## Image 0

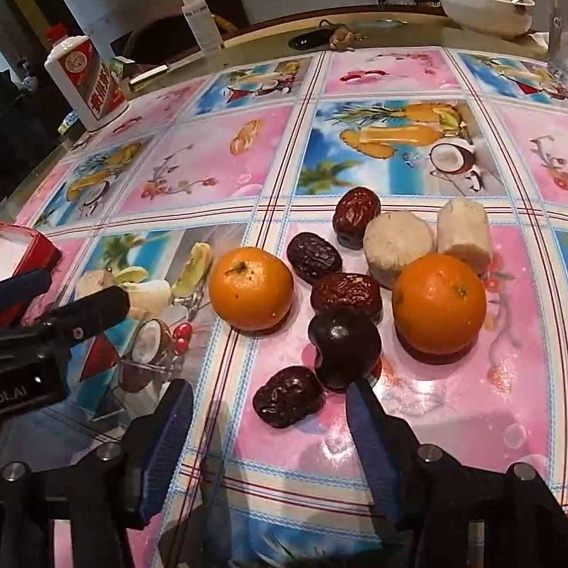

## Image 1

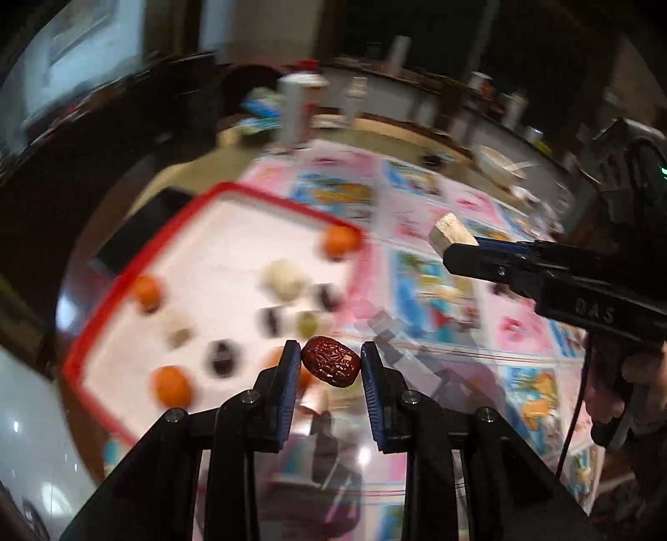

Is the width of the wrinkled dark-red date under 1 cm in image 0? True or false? false
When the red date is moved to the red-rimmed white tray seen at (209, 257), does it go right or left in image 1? left
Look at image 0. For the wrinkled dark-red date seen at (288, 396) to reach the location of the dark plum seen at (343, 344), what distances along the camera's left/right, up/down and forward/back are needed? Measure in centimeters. right by 1.9 cm; up by 2.0 cm; back by 0.6 cm
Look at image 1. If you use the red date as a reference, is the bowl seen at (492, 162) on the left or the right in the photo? right
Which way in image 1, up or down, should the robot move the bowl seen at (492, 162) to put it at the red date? down
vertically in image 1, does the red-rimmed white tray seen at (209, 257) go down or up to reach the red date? down
